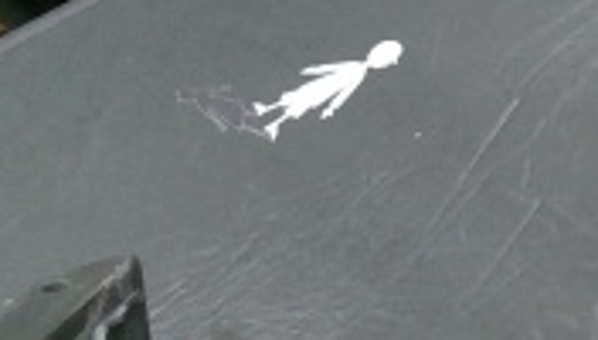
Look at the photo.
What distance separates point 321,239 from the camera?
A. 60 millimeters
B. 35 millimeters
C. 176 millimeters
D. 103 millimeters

D. 103 millimeters

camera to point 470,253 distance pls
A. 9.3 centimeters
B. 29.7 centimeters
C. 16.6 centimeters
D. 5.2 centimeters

A. 9.3 centimeters

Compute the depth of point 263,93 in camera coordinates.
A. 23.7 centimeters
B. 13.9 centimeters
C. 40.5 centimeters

B. 13.9 centimeters

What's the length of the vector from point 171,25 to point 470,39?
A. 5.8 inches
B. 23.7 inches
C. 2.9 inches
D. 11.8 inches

C. 2.9 inches

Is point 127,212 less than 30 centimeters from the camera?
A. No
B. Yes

B. Yes

